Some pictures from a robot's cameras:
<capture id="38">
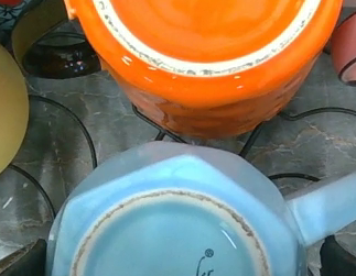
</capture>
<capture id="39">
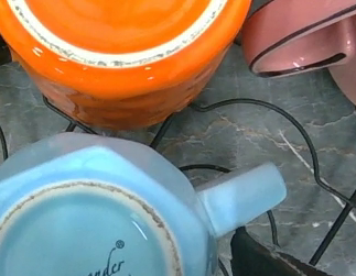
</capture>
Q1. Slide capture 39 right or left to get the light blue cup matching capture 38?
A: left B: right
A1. B: right

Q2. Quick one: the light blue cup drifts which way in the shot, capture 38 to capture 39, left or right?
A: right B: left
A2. B: left

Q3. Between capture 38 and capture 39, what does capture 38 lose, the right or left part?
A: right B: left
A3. A: right

